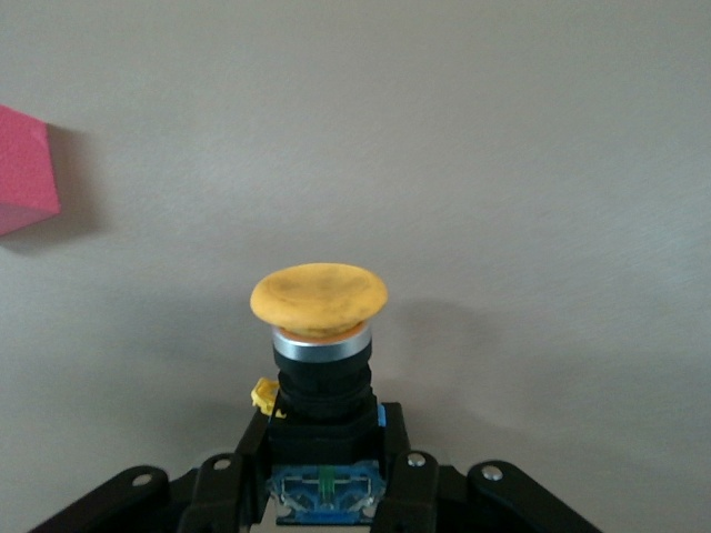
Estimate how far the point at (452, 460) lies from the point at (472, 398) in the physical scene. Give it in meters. About 0.030 meters.
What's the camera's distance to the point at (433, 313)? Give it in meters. About 0.199 meters.
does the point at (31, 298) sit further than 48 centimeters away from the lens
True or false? False.
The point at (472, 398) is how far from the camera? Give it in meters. About 0.194 meters.
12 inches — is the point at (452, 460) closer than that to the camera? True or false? True.
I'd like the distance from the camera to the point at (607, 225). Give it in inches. About 7.1 inches.
